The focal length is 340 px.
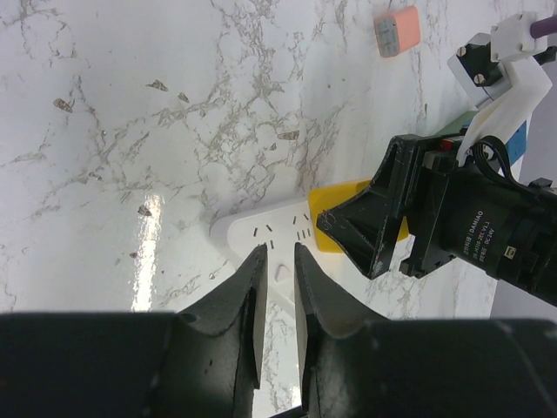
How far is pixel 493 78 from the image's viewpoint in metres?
0.192

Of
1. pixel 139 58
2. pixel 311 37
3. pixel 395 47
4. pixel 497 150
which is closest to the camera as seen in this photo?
pixel 497 150

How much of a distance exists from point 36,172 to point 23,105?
1.56 inches

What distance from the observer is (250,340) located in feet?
0.257

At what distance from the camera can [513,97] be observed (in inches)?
7.58

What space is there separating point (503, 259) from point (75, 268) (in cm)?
26.8

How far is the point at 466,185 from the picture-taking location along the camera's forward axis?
0.205 m

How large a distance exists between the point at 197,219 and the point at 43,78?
13.8cm

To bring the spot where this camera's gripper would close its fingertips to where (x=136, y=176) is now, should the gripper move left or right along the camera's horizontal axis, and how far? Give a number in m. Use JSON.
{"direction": "left", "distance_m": 0.104}

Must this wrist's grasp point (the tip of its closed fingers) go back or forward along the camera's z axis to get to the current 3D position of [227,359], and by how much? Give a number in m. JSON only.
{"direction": "back", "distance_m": 0.098}

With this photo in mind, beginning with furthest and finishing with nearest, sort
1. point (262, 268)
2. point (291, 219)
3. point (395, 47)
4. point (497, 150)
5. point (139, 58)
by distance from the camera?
point (395, 47) > point (291, 219) > point (139, 58) > point (497, 150) > point (262, 268)

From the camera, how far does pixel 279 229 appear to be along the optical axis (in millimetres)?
295

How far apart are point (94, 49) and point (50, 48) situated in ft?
0.078

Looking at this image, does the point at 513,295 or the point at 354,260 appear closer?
the point at 354,260

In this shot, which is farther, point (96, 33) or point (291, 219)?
point (291, 219)

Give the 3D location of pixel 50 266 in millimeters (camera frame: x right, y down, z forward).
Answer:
(-152, 37, 221)

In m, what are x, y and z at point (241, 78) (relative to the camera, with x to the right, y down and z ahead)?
(-0.035, -0.110, 0.284)

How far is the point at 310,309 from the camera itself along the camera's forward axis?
7.9cm

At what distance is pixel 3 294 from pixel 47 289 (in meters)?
0.022

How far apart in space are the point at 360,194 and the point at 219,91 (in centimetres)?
14.0

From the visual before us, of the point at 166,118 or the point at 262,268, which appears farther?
the point at 166,118

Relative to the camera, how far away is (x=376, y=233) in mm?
245

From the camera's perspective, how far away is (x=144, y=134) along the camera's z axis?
24.4cm

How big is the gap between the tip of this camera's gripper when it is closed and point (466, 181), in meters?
0.131

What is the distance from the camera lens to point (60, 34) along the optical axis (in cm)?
20.5

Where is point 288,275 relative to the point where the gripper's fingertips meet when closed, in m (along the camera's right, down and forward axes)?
(0.006, 0.042, 0.167)

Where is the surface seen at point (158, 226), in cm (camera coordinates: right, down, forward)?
(-9.5, 1.3, 26.1)
